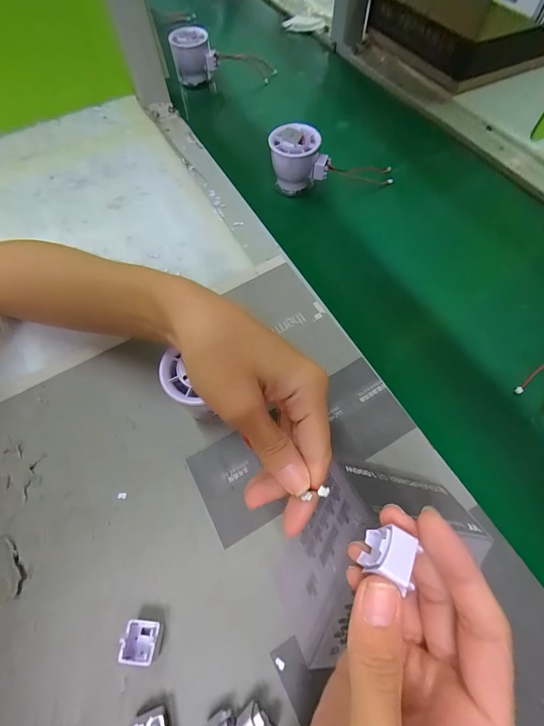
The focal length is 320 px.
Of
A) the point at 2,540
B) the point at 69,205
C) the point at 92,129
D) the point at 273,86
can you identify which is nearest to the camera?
the point at 2,540

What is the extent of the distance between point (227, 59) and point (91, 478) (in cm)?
61.2

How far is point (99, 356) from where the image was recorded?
0.295 m

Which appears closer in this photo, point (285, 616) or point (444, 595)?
point (444, 595)

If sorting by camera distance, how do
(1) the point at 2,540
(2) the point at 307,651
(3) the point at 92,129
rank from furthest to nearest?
(3) the point at 92,129 → (1) the point at 2,540 → (2) the point at 307,651

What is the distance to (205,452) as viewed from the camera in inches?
10.06

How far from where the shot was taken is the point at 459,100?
0.454 meters

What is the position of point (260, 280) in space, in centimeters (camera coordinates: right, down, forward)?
(-1.1, -8.2, 31.8)

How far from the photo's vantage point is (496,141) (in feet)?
1.361

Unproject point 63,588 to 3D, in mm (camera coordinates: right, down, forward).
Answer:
(-143, 154, 222)

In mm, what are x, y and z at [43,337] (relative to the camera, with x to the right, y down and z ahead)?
(-220, -24, 311)

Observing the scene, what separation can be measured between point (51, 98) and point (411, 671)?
99.2 cm

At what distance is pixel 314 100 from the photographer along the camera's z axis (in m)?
0.680

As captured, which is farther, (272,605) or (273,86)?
(273,86)

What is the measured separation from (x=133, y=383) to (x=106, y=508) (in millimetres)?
100

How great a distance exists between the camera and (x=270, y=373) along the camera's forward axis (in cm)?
16.6

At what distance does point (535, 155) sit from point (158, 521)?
22.75 inches

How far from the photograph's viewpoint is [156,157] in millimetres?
425

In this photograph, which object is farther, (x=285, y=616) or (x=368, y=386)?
(x=368, y=386)

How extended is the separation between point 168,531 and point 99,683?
8.9 cm

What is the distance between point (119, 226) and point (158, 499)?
0.296 meters

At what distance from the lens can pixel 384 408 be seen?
10.21 inches

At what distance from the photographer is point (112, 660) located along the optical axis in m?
0.204
